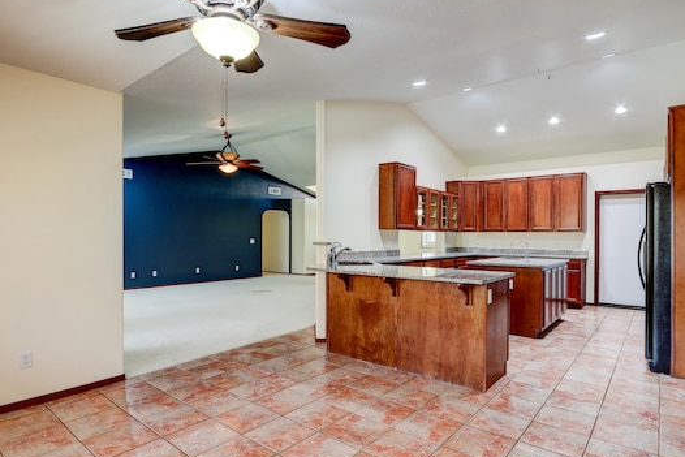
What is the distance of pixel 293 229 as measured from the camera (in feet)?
41.7

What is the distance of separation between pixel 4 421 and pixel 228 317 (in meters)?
3.33

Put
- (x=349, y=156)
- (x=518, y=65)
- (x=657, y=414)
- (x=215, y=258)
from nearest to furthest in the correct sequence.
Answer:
1. (x=657, y=414)
2. (x=518, y=65)
3. (x=349, y=156)
4. (x=215, y=258)

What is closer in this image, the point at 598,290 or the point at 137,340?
the point at 137,340

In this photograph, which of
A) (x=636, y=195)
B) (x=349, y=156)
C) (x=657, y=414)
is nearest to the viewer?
(x=657, y=414)

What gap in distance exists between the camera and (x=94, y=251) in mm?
3253

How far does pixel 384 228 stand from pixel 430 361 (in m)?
2.47

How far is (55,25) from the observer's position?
2.44 m

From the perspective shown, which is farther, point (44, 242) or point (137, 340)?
point (137, 340)

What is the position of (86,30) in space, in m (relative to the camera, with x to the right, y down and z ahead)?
(-1.60, -1.24, 2.53)

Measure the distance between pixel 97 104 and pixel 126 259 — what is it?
6274mm

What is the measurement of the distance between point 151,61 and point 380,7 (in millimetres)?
1755

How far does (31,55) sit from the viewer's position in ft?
8.94

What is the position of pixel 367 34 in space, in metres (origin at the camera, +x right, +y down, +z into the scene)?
(0.20, -1.54, 3.20)

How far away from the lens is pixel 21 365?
287 cm

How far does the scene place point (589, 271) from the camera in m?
6.67

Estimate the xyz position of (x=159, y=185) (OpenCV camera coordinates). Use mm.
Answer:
(-4245, -986, 9248)

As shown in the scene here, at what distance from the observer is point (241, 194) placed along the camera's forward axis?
1120 centimetres

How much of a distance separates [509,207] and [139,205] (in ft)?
25.5

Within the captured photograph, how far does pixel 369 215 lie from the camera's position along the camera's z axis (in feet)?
17.9

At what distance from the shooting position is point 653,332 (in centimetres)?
353

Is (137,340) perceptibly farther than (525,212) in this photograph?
No

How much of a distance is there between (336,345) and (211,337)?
5.47 ft
